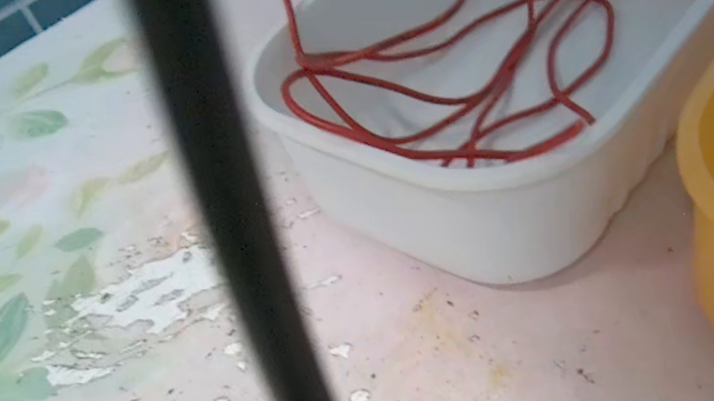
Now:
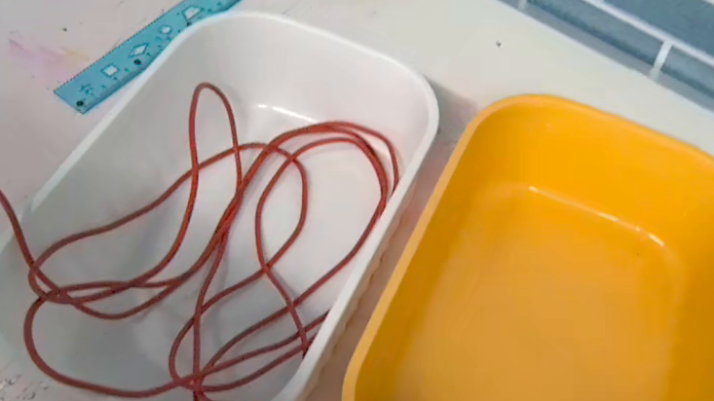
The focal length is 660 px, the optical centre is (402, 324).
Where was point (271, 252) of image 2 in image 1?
[566, 83]
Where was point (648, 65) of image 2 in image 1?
out of view
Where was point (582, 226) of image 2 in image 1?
out of view
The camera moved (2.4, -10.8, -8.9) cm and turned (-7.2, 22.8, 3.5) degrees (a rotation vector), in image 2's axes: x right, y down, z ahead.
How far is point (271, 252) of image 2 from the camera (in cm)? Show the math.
Match in image 1: (566, 83)
Lens distortion: small, but non-square pixels can throw off triangulation
Depth by eye ≈ 39.5 cm
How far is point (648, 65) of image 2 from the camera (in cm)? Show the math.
Match in image 1: out of view, so can't triangulate
Depth by eye ≈ 52.9 cm
